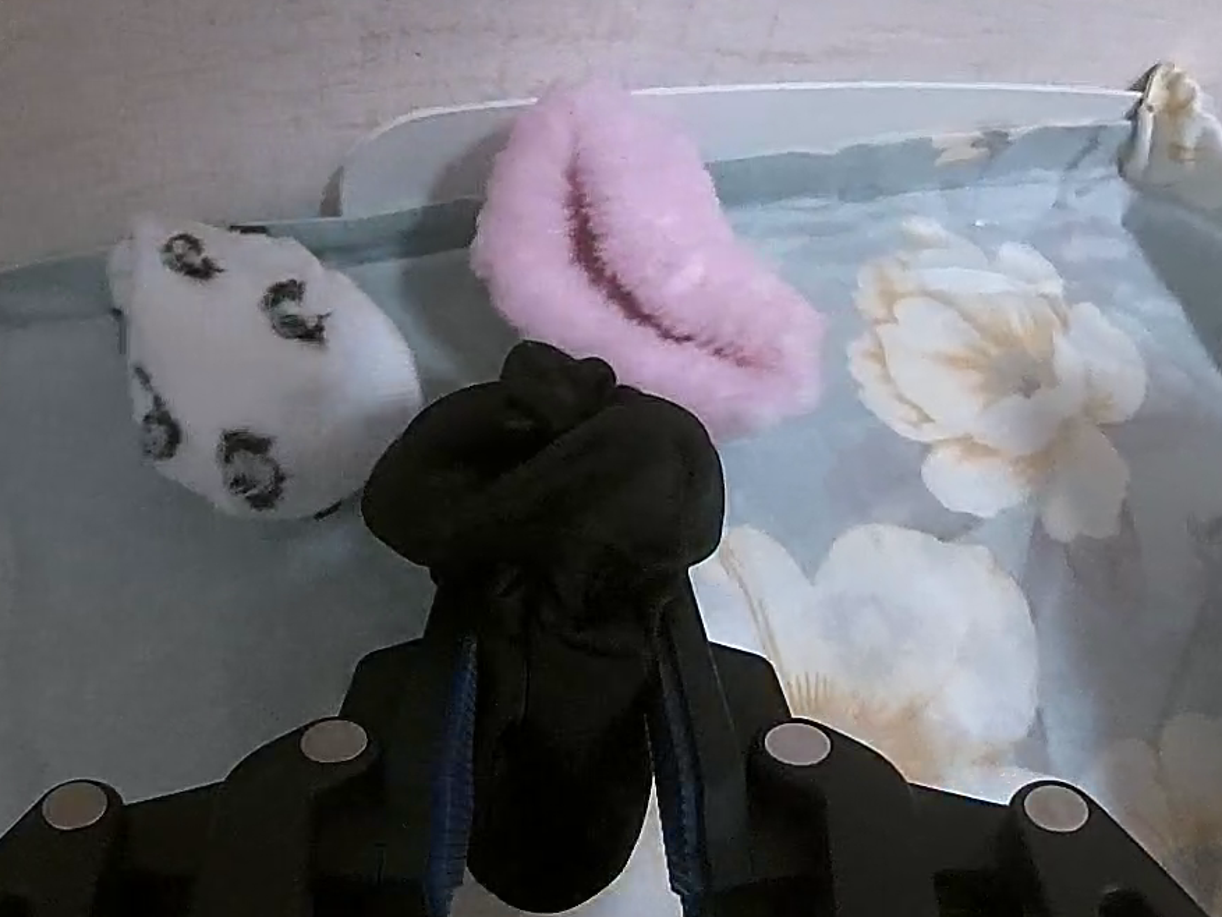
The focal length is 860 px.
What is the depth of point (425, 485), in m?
0.119
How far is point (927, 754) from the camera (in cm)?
14.5
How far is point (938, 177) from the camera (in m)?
0.221
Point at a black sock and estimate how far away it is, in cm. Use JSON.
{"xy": [552, 573], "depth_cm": 10.8}
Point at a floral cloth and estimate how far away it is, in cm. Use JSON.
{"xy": [970, 671], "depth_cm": 15.7}
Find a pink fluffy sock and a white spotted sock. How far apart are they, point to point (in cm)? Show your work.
Pink fluffy sock: pixel (650, 266), depth ≈ 13.9 cm
White spotted sock: pixel (259, 378), depth ≈ 12.2 cm
Offset in the image plane ≈ 6.2 cm
Depth offset = 13.9 − 12.2 = 1.7 cm
Distance = √(offset in the image plane² + depth offset²) = √(6.2² + 1.7²) = 6.4 cm
